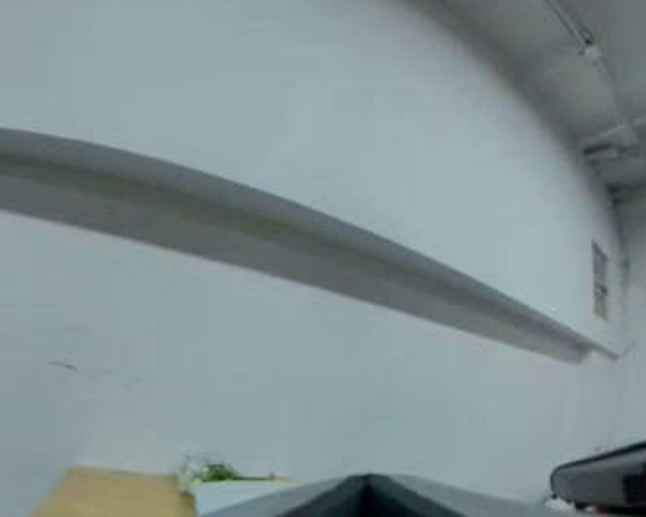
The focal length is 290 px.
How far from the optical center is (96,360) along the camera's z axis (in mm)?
683

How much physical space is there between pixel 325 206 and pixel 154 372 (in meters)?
0.687

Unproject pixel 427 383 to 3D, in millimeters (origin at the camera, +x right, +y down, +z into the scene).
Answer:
(434, 510, 1091)

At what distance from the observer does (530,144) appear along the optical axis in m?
1.626

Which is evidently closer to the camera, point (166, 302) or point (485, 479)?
point (166, 302)

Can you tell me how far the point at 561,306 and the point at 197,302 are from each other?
1.878 meters

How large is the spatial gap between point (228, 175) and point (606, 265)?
9.771 ft

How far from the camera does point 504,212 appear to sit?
1.307m

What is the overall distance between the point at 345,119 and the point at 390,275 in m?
0.587

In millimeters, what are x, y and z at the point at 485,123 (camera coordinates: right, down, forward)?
(820, -747, 1414)

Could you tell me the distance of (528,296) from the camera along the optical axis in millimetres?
1265

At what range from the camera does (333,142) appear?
3.155ft

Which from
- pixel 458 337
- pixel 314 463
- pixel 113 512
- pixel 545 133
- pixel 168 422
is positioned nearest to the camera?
pixel 113 512

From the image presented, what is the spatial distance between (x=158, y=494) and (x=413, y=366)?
97.6 cm

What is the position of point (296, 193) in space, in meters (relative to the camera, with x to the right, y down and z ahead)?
(-0.075, -0.188, 0.863)

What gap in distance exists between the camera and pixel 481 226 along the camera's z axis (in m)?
1.198

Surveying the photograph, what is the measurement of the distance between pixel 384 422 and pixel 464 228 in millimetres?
843

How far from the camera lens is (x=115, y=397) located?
67.4 cm

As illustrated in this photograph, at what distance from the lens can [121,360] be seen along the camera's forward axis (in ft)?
2.330

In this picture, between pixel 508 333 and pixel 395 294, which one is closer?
pixel 395 294

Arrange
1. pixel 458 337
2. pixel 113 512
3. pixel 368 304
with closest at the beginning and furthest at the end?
pixel 113 512 < pixel 368 304 < pixel 458 337

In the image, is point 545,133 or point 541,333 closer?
point 541,333

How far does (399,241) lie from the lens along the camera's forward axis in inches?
38.51
